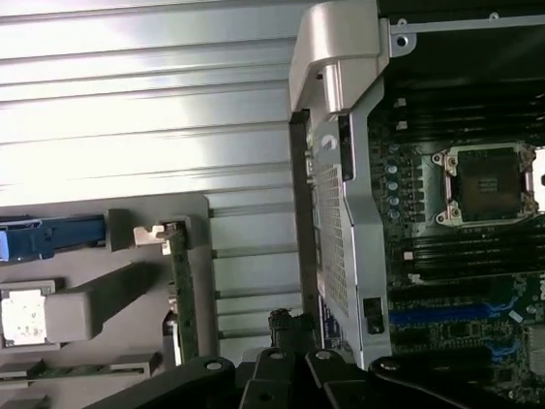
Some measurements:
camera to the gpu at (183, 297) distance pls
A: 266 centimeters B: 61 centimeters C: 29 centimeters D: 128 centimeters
C

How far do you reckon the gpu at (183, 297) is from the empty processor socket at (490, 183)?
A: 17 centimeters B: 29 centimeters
B

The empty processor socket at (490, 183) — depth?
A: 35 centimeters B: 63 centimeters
A

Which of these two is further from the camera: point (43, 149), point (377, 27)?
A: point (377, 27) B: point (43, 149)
B

